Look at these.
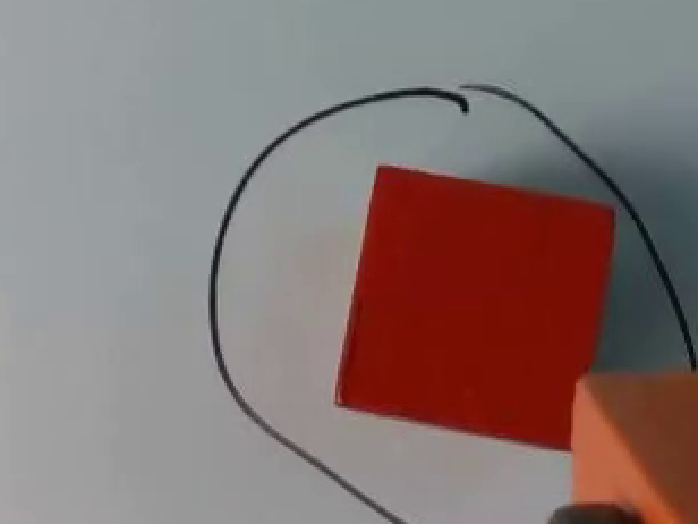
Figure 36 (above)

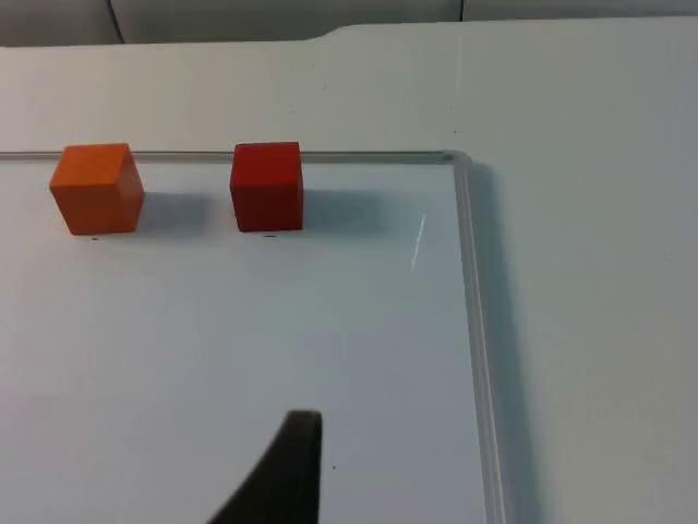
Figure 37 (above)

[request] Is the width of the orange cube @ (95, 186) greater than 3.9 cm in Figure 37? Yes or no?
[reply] Yes.
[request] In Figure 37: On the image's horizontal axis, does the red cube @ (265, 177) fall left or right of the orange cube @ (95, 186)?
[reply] Right.
